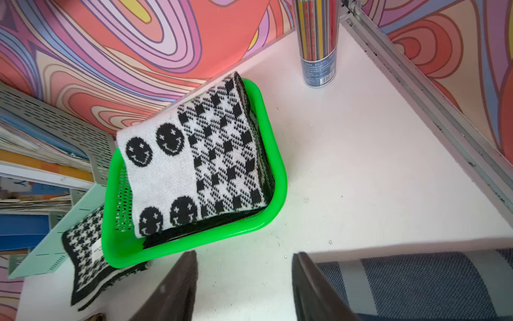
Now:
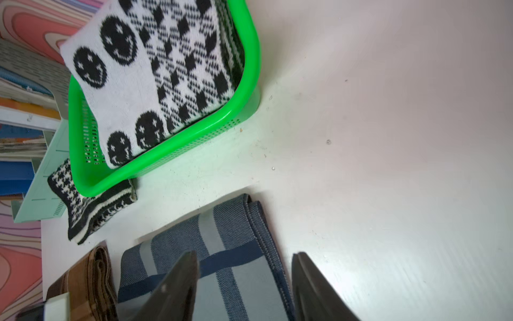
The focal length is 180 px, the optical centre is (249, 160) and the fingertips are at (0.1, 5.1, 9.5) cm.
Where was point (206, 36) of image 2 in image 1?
[246, 159]
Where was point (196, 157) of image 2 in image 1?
[224, 242]
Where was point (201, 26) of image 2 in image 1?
[243, 151]
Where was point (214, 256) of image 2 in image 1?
out of view
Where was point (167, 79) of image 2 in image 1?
[207, 177]
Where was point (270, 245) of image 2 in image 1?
out of view
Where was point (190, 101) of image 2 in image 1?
[226, 199]
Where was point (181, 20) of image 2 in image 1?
[227, 142]
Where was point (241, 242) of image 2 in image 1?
out of view
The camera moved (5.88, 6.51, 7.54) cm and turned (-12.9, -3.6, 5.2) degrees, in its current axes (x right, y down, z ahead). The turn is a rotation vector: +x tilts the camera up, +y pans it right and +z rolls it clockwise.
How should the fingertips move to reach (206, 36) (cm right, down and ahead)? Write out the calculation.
In image 1: (246, 159)
Lens distortion: small, but non-square pixels can throw off triangulation
Depth by eye ~ 20.2 cm
Right of the camera ~ -4.8 cm
Down from the camera ~ -13.0 cm
From the fingertips = (right, down, depth) - fingertips = (-4.8, -13.0, 20.2) - (0.1, 5.1, 9.5) = (-4.9, -18.1, 10.7) cm
Is that point where the fingertips would close? no
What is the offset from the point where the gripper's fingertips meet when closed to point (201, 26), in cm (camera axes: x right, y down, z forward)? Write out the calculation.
In image 1: (243, 151)
Lens distortion: small, but non-square pixels can throw off triangulation
Depth by eye ~ 20.6 cm
Right of the camera ~ -5.4 cm
Down from the camera ~ -14.3 cm
From the fingertips = (right, down, depth) - fingertips = (-5.4, -14.3, 20.6) - (0.1, 5.1, 9.5) = (-5.5, -19.4, 11.1) cm
Is that point where the fingertips would close? no
